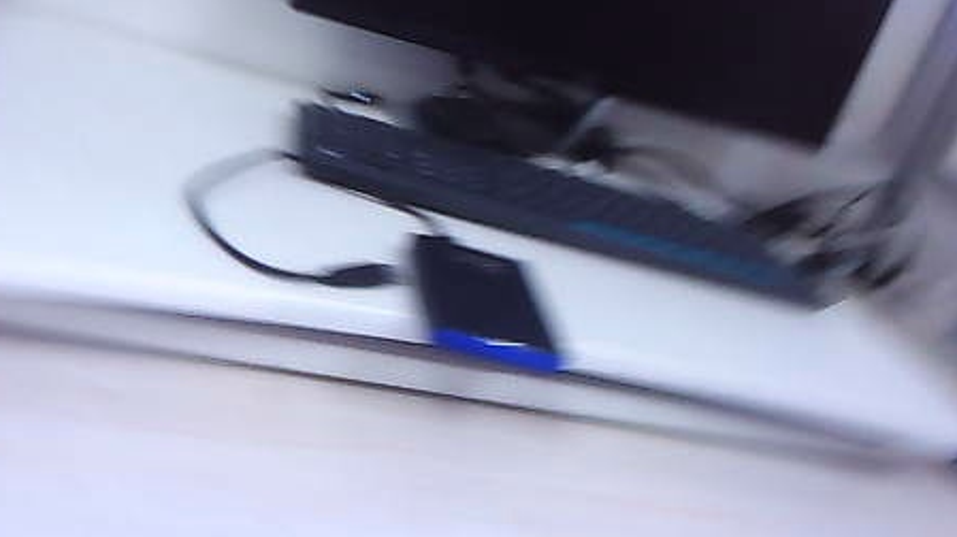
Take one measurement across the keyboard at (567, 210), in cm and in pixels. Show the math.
Physical span: about 41.4 cm
Opposite edges: (300, 137), (797, 273)
Apparent span = sqrt((797 - 300)^2 + (273 - 137)^2) = 515 px
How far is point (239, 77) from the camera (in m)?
0.838
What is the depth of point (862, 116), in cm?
108.3
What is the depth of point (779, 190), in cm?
109.2
